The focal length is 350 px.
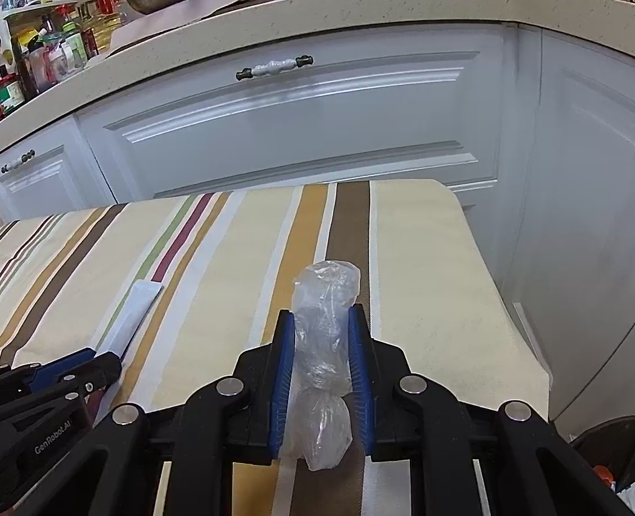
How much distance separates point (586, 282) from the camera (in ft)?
1.336

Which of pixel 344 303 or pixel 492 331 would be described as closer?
pixel 344 303

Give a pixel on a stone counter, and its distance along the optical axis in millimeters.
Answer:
(370,8), 394 millimeters

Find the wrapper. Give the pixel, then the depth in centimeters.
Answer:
(135, 312), 22.0 centimeters

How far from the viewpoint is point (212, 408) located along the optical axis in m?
0.071

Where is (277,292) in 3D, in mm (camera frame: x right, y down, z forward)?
(-26, 22, 220)

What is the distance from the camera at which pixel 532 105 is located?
454 mm

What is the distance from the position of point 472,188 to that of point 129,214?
0.599 m

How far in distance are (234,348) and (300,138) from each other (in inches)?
17.08

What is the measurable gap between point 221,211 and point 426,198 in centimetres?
18.3

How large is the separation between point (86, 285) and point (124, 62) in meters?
0.381

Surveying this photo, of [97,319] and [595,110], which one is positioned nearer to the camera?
[97,319]

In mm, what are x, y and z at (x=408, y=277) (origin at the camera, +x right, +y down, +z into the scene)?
(57, 13, 210)

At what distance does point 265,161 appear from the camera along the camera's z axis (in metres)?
0.569

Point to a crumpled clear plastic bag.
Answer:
(326,282)

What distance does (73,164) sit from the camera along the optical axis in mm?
537

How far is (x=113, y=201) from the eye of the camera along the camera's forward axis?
0.613 metres

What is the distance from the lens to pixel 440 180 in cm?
61.6

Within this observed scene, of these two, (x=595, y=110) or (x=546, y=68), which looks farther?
(x=546, y=68)

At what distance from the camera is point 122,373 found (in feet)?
0.611
